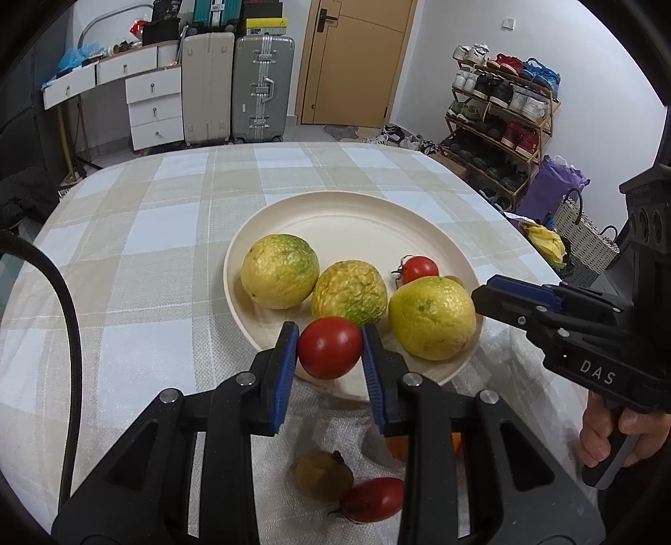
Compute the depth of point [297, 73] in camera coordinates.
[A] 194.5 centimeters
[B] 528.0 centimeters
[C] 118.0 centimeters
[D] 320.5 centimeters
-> A
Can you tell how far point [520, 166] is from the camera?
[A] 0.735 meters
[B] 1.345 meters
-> B
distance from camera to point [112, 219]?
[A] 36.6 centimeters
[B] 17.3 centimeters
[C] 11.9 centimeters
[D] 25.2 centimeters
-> D
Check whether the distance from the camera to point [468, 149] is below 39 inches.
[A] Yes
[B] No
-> B
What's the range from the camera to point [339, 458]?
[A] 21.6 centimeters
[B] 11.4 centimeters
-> B
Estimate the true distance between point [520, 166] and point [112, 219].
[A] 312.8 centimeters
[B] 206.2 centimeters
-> B
